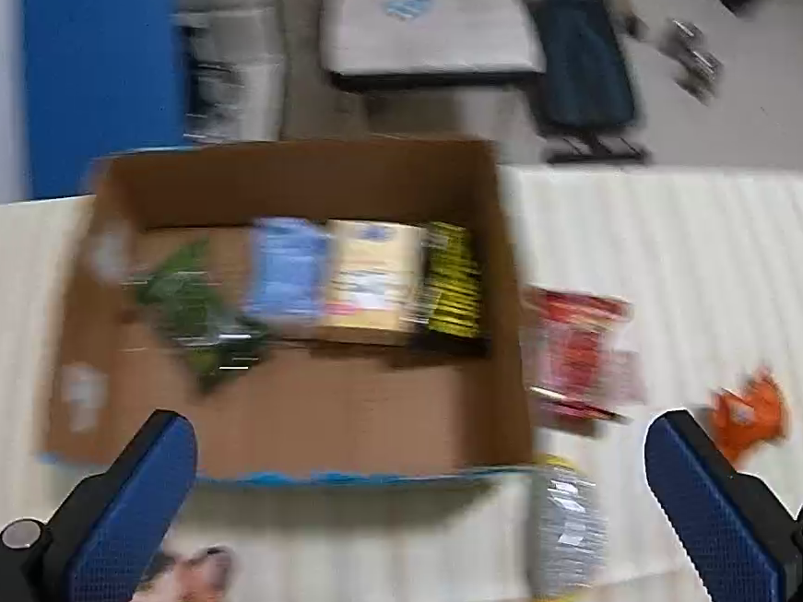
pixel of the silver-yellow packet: (562, 533)
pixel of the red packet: (576, 358)
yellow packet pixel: (373, 279)
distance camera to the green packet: 41.1 cm
